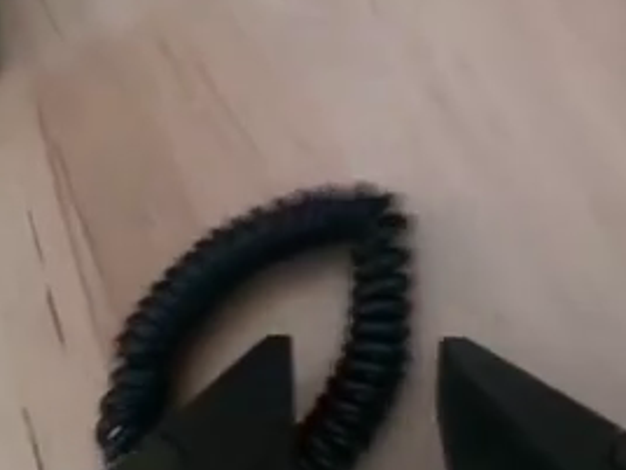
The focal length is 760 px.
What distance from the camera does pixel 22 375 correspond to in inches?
4.95

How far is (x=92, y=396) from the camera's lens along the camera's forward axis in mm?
122

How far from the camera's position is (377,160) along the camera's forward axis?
123 millimetres

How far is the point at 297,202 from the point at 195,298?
22 millimetres

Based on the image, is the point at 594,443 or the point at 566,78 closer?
the point at 594,443

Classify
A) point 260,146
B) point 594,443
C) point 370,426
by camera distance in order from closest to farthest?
point 594,443
point 370,426
point 260,146

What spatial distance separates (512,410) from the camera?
8.0cm

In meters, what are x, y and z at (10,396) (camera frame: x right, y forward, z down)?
(-0.051, 0.125, 0.027)

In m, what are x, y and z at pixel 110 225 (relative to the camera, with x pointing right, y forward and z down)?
(-0.035, 0.131, -0.002)

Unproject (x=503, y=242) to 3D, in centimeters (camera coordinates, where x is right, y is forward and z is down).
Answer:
(2.9, 11.4, 0.1)

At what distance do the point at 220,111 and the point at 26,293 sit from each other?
0.152ft

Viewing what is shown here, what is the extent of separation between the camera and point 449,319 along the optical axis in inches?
4.44

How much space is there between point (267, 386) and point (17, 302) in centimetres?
6.3

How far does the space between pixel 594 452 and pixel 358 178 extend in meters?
0.06

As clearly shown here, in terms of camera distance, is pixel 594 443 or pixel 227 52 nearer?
pixel 594 443

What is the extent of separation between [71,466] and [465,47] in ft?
0.31

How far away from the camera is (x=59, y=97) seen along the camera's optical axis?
0.467ft

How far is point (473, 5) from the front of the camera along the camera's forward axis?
128mm

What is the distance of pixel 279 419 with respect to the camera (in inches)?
3.42

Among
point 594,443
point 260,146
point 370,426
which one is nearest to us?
point 594,443

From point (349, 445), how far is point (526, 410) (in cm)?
3.5

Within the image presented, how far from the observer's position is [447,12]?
0.13 metres

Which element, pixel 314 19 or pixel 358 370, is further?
pixel 314 19
